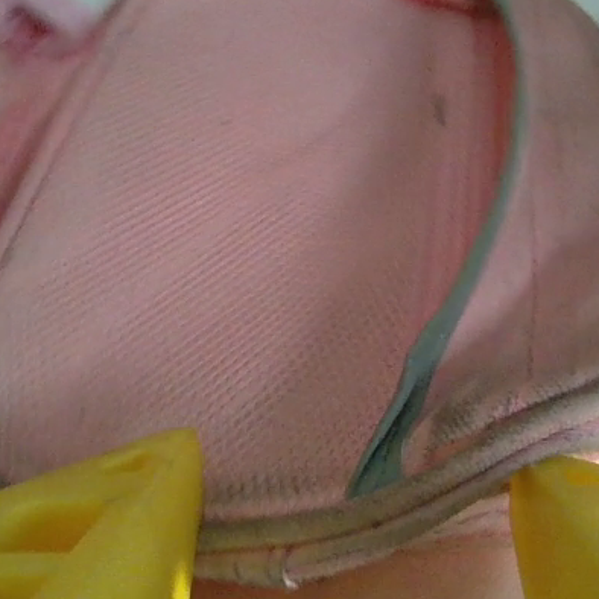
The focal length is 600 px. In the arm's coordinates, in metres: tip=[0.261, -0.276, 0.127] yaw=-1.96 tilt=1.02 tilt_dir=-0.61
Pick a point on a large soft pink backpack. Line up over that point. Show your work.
Large soft pink backpack: at (265, 167)
Going straight down, the gripper lands at: (315, 490)
Offset right in the image ≈ -0.014 m
Offset up in the image ≈ 0.073 m
Image right, in the arm's axes = (cos(yaw), sin(yaw)) = (cos(-1.96), sin(-1.96)) = (-0.379, -0.925)
Image up, in the arm's axes = (-sin(yaw), cos(yaw)) = (0.925, -0.379)
Move = offset right × image right + offset up × image up = -0.014 × (-0.379, -0.925) + 0.073 × (0.925, -0.379) = (0.073, -0.015) m
Target = tip + move = (0.261, -0.276) + (0.073, -0.015) = (0.334, -0.291) m
Distance to move = √(0.073² + (-0.015)²) = 0.075 m
Lined up already (within 0.02 m)? 0.075 ≥ 0.02, so no
